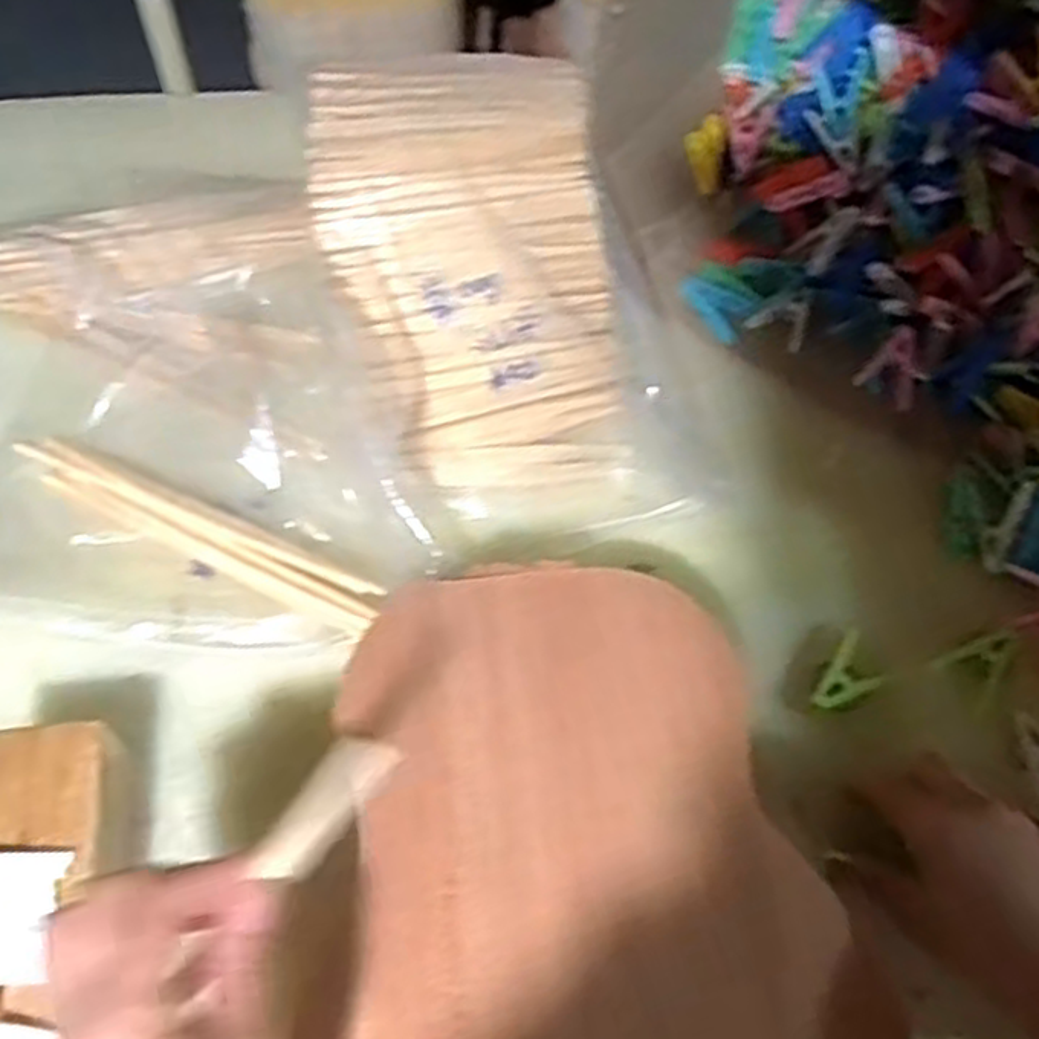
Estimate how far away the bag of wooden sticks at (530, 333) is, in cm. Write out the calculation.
Opposite edges: (420, 58), (559, 538)
Actual span ≈ 30.7 cm
Span in the image = √((559 − 420)² + (538 − 58)²) = 500 px
Focal length ≈ 1030 px
Distance = focal length × actual span ÷ span in the image = 1030 × 30.7 ÷ 500 = 63.2 cm
